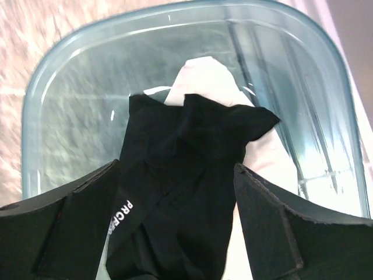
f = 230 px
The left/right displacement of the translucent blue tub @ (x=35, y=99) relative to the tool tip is 12.0cm left.
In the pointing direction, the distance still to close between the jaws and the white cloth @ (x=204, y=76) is 11.3cm.
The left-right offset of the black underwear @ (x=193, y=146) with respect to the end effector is 1.2cm right.
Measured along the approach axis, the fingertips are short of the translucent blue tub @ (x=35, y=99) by 6.4cm.
